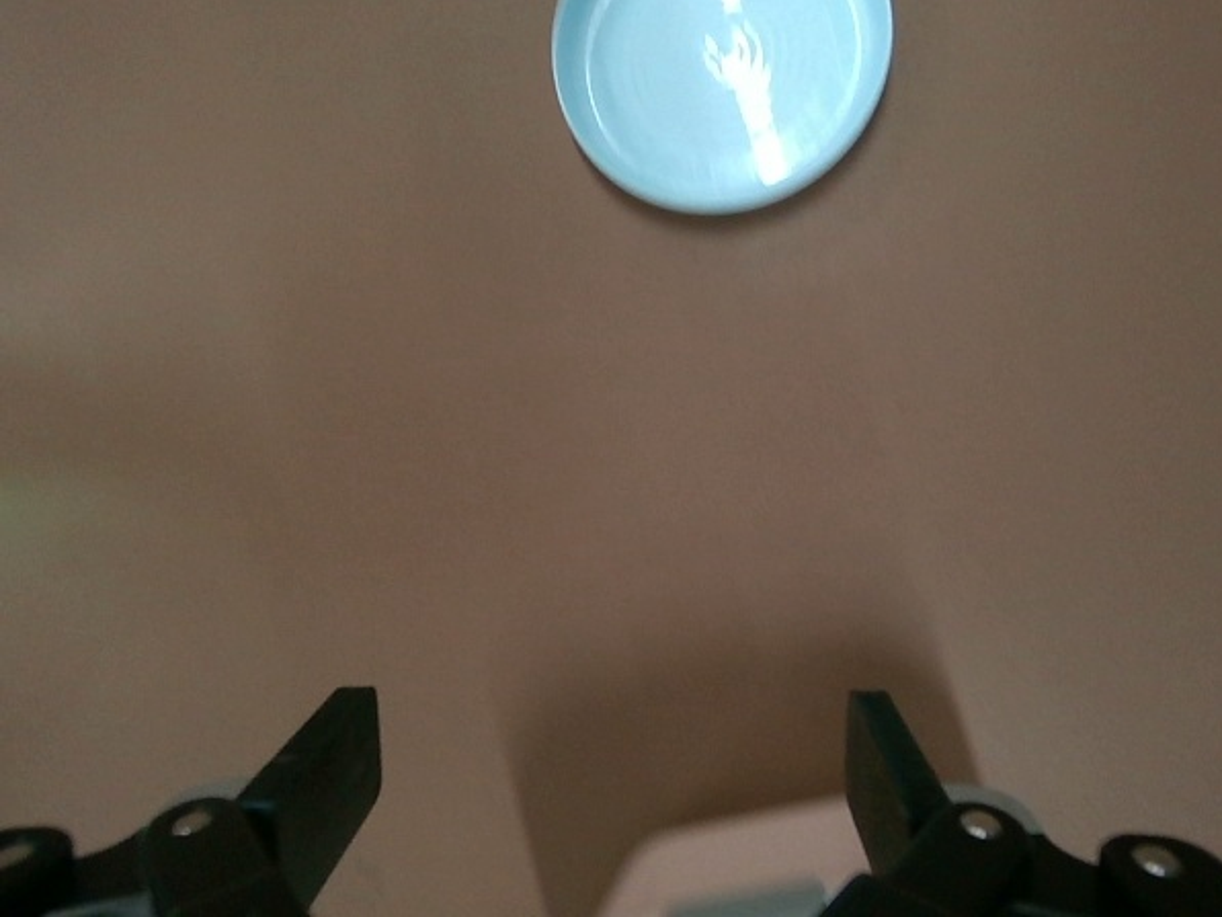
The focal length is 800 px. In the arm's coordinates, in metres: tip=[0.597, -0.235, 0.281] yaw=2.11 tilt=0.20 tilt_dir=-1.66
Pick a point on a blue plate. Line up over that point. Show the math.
Blue plate: at (722, 70)
Going straight down, the gripper lands at: (726, 557)
Offset right in the picture ≈ 0.003 m
Offset up in the picture ≈ 0.272 m
Picture right, in the arm's axes = (cos(yaw), sin(yaw)) = (cos(2.11), sin(2.11)) = (-0.513, 0.858)
Picture up, in the arm's axes = (-sin(yaw), cos(yaw)) = (-0.858, -0.513)
Move = offset right * picture right + offset up * picture up = 0.003 * (-0.513, 0.858) + 0.272 * (-0.858, -0.513) = (-0.235, -0.137) m
Goal = tip + move = (0.597, -0.235) + (-0.235, -0.137) = (0.362, -0.372) m
Distance to move = sqrt((-0.235)^2 + (-0.137)^2) = 0.272 m
Lined up before moving (within 0.02 m)? 0.272 >= 0.02, so no
